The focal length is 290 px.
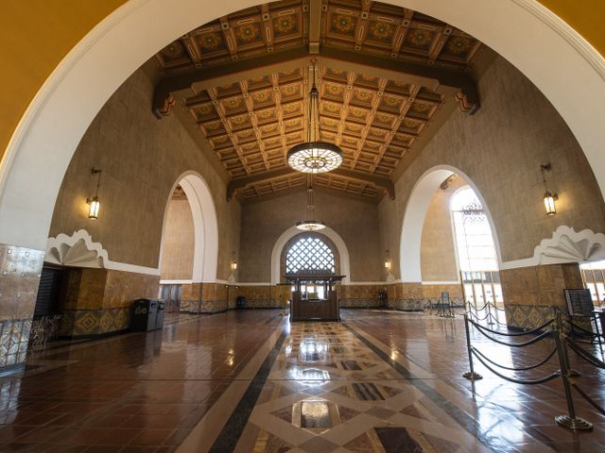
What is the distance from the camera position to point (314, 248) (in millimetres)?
18581

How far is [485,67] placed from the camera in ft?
24.4

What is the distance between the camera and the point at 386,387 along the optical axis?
3073mm

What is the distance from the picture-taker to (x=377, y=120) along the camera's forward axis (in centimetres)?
1100

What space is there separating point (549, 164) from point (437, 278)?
1080 cm

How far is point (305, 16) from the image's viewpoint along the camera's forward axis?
7457mm

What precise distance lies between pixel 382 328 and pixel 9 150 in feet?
26.1

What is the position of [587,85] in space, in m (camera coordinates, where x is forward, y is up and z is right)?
(3.64, 1.81, 3.65)

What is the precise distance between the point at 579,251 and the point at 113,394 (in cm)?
743

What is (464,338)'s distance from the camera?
6.06m

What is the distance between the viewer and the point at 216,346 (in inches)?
215

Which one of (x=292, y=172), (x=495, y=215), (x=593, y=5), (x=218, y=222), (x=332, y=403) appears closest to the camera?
(x=332, y=403)

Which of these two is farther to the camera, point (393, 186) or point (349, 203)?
point (349, 203)

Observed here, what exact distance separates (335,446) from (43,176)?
4901 millimetres

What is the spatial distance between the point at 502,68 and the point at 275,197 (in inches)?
532

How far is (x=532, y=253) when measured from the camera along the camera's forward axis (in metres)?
6.25

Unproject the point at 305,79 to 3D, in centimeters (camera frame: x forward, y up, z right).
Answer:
(952, 480, 12)

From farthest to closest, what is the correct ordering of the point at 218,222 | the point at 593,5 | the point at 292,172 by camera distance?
1. the point at 292,172
2. the point at 218,222
3. the point at 593,5

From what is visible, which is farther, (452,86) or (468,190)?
(468,190)

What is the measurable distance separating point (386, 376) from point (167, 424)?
2385 millimetres

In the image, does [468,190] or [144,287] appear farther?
[468,190]

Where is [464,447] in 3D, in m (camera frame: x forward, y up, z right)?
(1.86, -1.43, 1.05)

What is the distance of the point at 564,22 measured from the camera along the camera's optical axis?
3479mm
